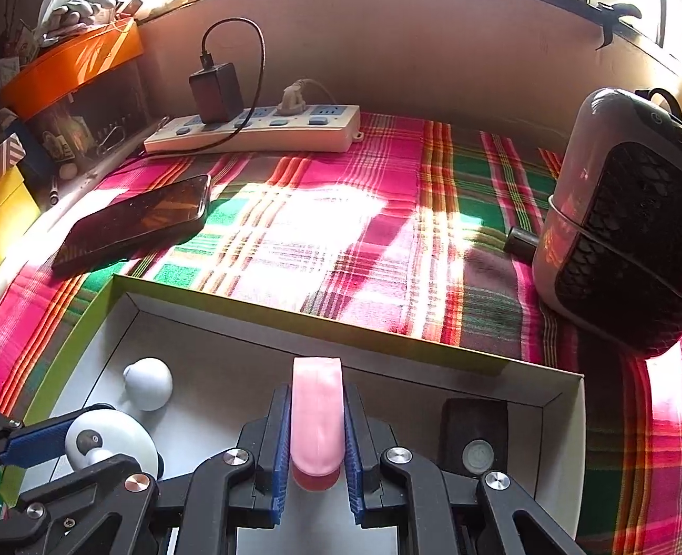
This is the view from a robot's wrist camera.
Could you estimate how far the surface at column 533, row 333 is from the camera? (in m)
The depth of the surface at column 533, row 333 is 0.156 m.
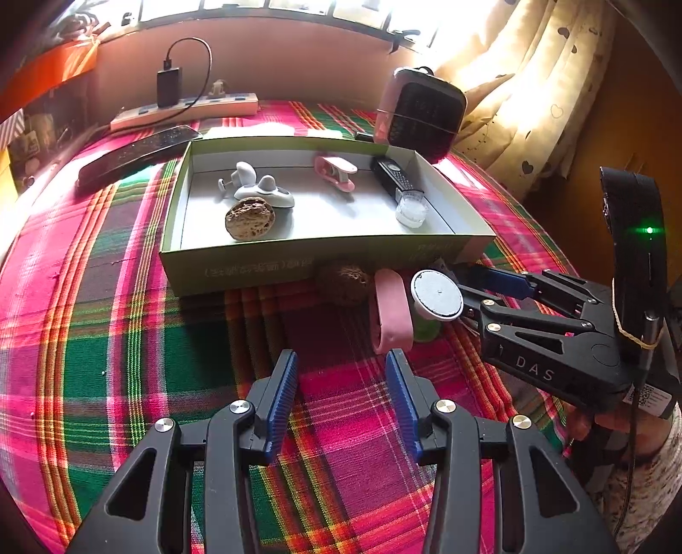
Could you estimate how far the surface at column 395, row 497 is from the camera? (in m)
The depth of the surface at column 395, row 497 is 0.096 m.
